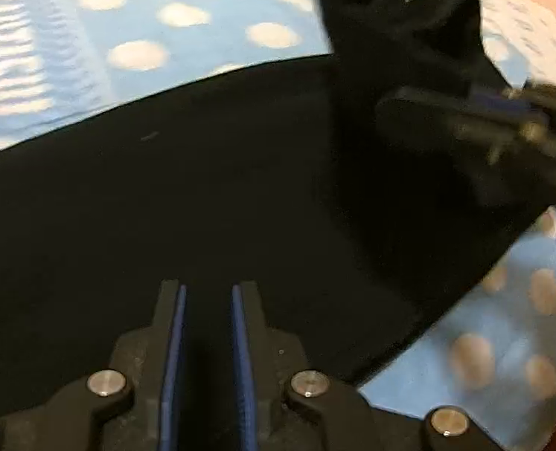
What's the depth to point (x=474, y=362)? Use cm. Point (x=474, y=362) sits about 20.7 cm away.
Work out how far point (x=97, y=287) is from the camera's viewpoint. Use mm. Depth: 145 mm.
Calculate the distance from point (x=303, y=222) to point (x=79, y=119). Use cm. Straight line: 11.6 cm.
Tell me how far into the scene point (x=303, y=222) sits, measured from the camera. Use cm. Estimated at 19.0 cm.
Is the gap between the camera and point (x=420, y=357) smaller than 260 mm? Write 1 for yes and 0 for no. 1
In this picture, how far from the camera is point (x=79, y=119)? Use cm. Point (x=79, y=119) sits about 19.8 cm away.
